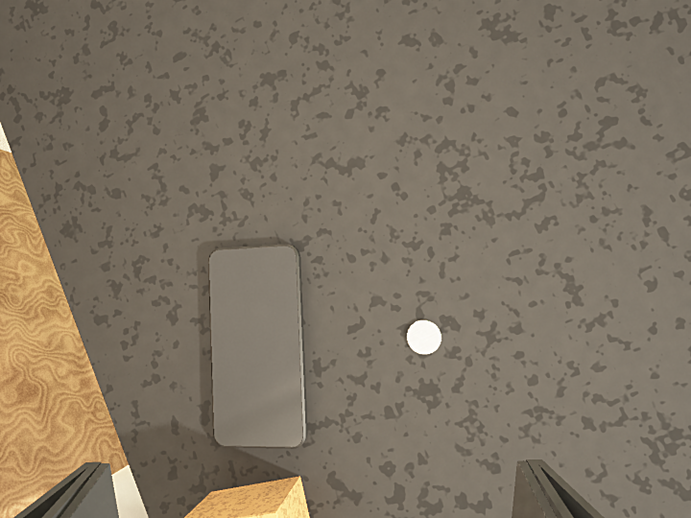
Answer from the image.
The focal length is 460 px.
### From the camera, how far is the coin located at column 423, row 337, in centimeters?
33.7

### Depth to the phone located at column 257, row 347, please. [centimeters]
35.3

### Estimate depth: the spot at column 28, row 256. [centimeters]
70.7

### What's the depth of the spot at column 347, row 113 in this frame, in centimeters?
35.7

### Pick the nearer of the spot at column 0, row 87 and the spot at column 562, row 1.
spot at column 562, row 1

